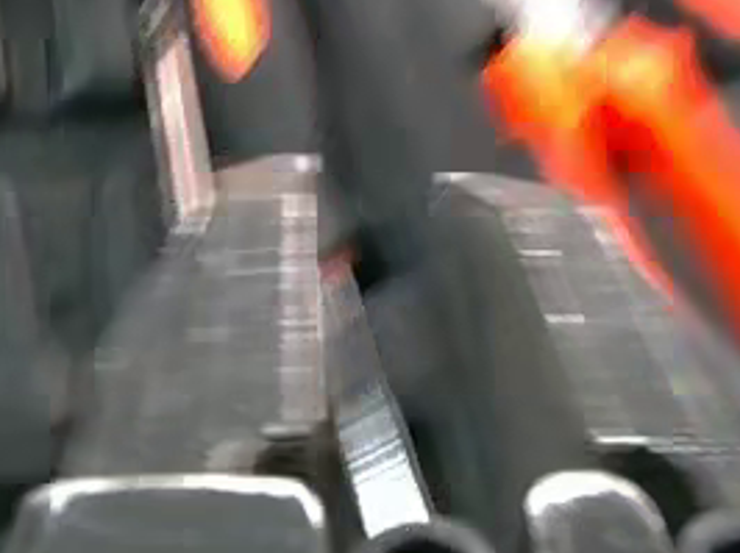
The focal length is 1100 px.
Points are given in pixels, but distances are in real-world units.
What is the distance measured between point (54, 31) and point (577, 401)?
0.147 meters

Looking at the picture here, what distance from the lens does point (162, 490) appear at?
6.1 centimetres

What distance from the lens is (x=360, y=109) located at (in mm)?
173

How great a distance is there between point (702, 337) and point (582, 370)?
0.033ft

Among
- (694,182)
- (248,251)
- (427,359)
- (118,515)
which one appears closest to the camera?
(118,515)

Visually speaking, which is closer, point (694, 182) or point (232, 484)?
point (232, 484)

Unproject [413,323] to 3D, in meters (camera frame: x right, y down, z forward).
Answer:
(0.006, 0.006, 0.156)

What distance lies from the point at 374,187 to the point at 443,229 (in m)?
0.067

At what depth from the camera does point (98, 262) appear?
0.168m

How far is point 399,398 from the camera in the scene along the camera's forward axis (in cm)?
15.2

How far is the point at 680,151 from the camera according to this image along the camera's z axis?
0.198 meters

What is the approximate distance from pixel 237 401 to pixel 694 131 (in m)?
0.152

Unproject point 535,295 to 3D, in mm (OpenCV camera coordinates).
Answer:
(12, 1, 80)

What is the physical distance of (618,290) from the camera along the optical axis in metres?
0.082

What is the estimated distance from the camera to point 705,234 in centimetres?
19.5

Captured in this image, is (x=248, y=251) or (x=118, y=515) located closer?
(x=118, y=515)

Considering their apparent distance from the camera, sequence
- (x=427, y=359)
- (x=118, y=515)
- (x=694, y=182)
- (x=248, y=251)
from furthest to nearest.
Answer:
1. (x=694, y=182)
2. (x=427, y=359)
3. (x=248, y=251)
4. (x=118, y=515)

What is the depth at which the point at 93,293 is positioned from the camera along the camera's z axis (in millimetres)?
165

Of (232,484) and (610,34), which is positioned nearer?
(232,484)

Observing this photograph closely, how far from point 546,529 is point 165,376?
0.083 feet

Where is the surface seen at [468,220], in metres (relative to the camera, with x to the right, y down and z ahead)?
(0.008, -0.005, 0.095)

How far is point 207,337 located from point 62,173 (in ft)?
0.375

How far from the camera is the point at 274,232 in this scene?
0.288ft
